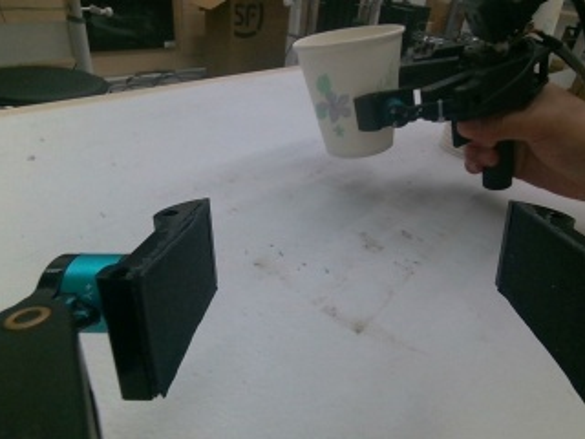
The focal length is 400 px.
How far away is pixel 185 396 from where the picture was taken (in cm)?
16.4

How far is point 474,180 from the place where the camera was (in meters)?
0.361

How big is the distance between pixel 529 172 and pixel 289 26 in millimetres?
2347

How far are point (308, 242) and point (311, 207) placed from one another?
43mm

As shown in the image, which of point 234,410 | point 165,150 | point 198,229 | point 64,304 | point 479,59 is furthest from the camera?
point 165,150

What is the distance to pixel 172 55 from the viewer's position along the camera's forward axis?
8.898 feet

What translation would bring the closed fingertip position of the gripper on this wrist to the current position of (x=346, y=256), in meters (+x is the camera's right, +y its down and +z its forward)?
(0.016, 0.016, 0.135)

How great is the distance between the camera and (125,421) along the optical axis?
154mm

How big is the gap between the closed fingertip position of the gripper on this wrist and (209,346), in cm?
10.4

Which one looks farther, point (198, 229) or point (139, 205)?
point (139, 205)

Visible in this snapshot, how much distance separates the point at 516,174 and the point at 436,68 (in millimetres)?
106

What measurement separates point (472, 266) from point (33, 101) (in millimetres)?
1090

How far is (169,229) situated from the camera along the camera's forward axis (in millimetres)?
86

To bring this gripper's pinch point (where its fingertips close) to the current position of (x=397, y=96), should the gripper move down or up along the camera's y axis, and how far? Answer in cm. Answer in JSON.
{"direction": "up", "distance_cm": 8.8}

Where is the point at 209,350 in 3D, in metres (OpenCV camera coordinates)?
(-0.037, 0.059, 0.183)

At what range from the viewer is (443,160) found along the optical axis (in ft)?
1.287

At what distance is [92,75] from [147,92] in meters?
0.872

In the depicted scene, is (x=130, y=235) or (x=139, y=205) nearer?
(x=130, y=235)

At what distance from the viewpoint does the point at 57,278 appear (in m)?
0.078

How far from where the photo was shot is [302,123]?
0.434 m

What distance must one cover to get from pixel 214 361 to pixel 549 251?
0.143m

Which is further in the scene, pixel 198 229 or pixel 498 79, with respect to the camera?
pixel 498 79

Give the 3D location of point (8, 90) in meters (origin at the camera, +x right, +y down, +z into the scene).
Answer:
(-0.689, -0.314, 1.014)

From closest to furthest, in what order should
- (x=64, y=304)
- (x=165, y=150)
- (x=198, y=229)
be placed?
(x=64, y=304), (x=198, y=229), (x=165, y=150)

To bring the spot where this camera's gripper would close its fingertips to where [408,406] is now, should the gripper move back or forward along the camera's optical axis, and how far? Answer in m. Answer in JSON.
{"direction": "forward", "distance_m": 0.054}

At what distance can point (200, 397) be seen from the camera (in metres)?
0.164

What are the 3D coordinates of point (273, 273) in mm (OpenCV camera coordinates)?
(-10, 31, 230)
